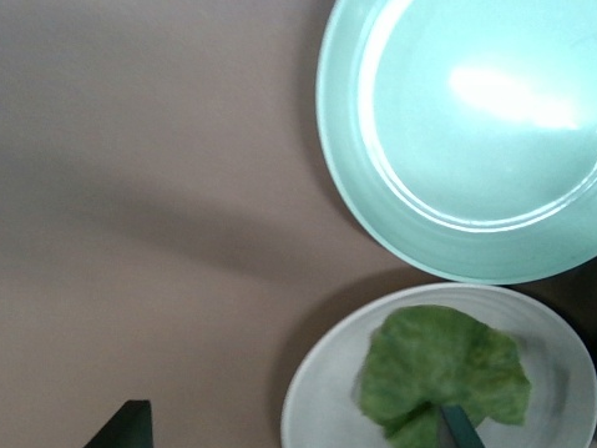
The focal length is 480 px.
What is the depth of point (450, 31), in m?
0.24
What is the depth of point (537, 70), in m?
0.25
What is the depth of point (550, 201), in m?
0.27
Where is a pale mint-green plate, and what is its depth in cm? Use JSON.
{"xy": [516, 90], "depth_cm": 25.4}
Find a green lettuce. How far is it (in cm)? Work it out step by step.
Position in the image: (434, 357)
Endpoints: (370, 418), (510, 337)
Size in pixels = √((510 − 370)² + (418 − 337)²) = 162 px
Physical size ≈ 10.1 cm
Depth = focal length × physical size / size in pixels = 480 × 10.1 / 162 = 29.9 cm
